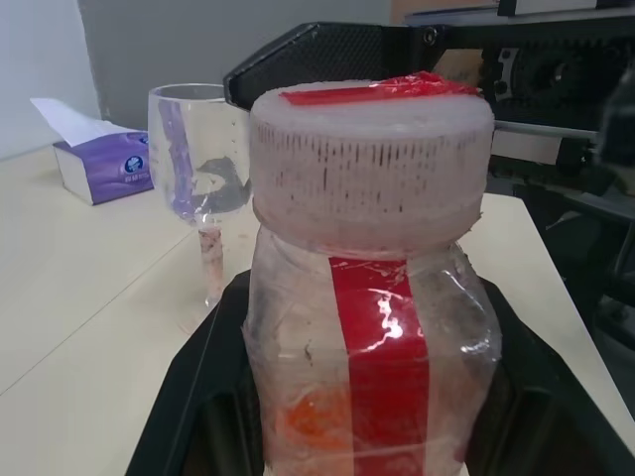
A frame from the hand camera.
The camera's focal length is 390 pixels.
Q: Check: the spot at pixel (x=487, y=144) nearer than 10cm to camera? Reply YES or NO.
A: YES
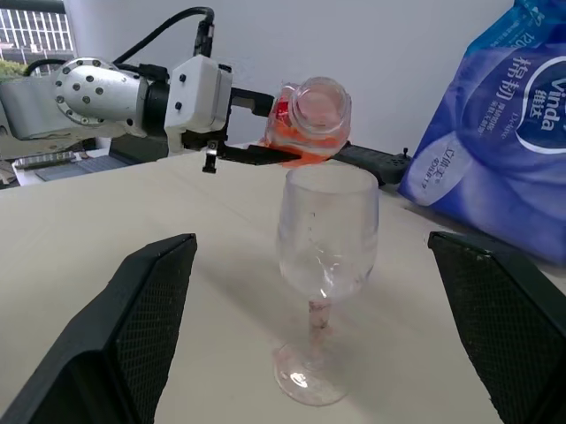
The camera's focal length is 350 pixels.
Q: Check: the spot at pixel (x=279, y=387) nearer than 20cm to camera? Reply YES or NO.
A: NO
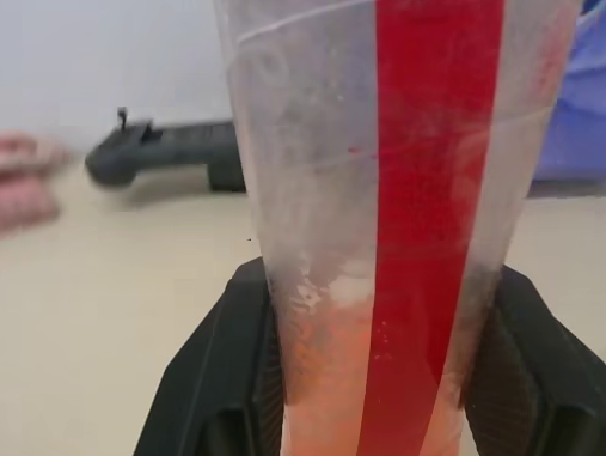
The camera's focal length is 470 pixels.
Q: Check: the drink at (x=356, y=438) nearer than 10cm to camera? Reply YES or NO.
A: YES
